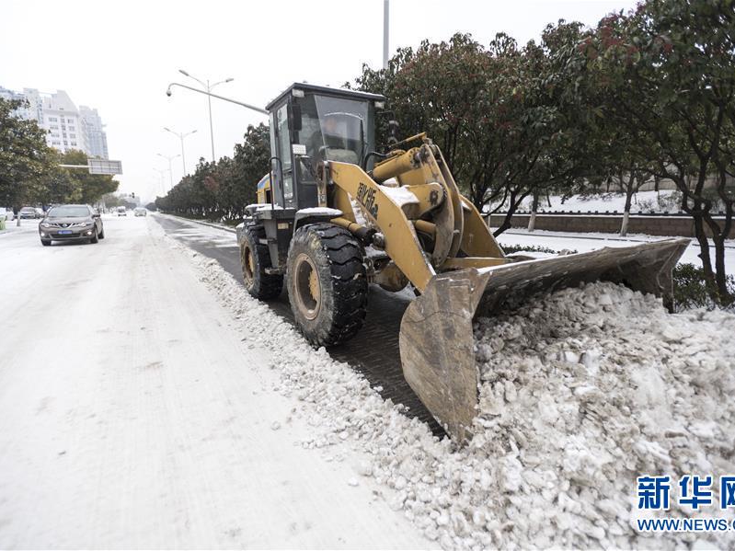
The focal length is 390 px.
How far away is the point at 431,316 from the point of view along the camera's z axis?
7.95 feet

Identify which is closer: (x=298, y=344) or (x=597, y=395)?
(x=597, y=395)

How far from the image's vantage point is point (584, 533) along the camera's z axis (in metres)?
1.71

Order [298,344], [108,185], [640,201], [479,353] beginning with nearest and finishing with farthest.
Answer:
1. [479,353]
2. [298,344]
3. [640,201]
4. [108,185]

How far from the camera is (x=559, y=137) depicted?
4.86 metres

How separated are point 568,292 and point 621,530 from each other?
5.21 feet

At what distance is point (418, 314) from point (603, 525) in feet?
4.47

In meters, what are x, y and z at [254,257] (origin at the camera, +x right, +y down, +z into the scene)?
(-1.69, -0.28, 5.89)

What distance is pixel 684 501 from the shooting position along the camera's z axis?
174cm

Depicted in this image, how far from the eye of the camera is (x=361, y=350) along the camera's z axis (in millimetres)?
3971

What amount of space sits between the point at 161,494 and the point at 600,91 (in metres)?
5.64

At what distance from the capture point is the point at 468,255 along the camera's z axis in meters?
4.11

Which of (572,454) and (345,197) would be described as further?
(345,197)

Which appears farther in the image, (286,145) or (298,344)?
(286,145)

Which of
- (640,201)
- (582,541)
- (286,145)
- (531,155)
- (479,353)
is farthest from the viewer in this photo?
(640,201)

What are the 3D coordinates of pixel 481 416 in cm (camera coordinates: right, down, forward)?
(63, 78, 219)

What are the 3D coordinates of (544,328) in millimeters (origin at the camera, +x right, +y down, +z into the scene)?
(1211, 365, 2704)

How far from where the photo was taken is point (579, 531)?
1712 millimetres

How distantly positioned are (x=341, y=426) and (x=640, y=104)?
5.06 metres

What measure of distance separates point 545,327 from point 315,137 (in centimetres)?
350

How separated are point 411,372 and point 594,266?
5.18 feet

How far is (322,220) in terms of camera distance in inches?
178

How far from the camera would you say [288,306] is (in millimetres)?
5648
